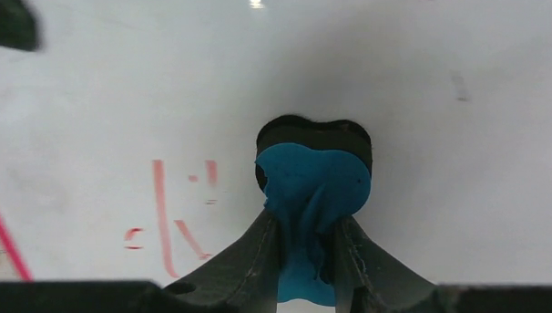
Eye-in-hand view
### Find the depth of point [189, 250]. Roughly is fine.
About 17 cm from the camera.

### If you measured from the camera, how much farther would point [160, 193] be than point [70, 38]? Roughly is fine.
About 3 cm further away.

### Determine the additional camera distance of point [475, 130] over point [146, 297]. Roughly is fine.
Roughly 9 cm farther from the camera.

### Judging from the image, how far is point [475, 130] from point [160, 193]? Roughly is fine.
They're about 12 cm apart.

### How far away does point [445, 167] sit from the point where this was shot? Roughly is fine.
Roughly 13 cm from the viewpoint.

